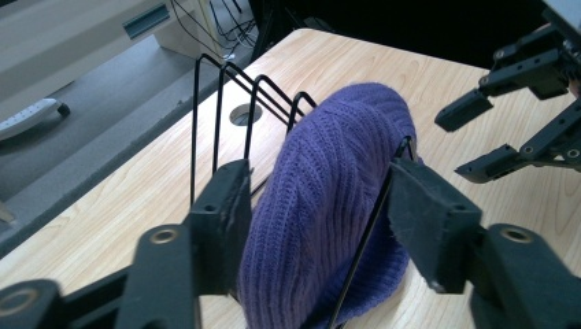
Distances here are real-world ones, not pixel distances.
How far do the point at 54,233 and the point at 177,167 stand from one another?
158 millimetres

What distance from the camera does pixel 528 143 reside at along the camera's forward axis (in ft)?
0.635

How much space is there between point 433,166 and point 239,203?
0.307 m

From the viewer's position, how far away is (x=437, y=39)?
3.928ft

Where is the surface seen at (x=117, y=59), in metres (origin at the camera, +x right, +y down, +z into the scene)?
(-1.069, -0.647, 1.817)

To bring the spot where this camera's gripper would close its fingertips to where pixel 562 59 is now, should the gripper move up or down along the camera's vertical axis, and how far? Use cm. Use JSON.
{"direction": "up", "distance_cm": 7.7}

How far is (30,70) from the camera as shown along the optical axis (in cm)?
100.8

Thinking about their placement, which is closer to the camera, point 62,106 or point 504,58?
point 504,58

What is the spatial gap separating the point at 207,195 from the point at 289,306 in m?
0.103

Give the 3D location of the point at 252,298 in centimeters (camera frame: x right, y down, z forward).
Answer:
(-1.9, 6.7, 14.9)

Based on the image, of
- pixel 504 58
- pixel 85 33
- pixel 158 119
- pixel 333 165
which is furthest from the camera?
pixel 158 119

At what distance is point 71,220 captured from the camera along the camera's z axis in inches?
14.03

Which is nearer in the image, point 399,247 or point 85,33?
point 399,247

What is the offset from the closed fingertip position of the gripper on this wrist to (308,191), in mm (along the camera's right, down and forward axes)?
(-1, 4, 20)

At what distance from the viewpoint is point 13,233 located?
3.580 feet

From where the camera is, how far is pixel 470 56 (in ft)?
3.814

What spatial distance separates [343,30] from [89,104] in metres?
1.364

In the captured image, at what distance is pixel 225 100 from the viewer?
0.463 metres

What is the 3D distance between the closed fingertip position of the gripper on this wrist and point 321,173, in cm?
2.1

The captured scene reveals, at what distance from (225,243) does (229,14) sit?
2.180 meters

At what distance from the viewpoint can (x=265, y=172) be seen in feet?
1.188

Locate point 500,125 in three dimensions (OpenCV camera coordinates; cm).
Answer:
(25.4, -4.8, 35.7)

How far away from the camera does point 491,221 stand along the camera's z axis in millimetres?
286

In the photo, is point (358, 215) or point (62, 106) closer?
point (358, 215)

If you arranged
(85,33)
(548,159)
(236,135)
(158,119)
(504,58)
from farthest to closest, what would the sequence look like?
(158,119) → (85,33) → (236,135) → (504,58) → (548,159)

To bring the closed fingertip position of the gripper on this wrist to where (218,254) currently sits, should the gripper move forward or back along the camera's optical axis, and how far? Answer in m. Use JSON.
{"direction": "back", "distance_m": 0.040}
